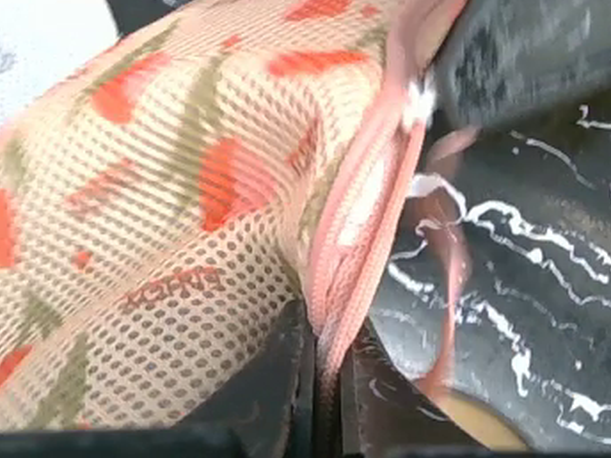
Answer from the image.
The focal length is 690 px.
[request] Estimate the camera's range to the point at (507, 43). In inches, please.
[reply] Approximately 4.6 in
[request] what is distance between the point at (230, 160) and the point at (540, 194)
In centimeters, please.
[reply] Approximately 25.4 cm
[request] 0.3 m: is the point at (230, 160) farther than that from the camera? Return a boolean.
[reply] False
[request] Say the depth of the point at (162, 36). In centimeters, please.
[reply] Approximately 19.7 cm
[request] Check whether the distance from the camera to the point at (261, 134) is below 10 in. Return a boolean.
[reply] True
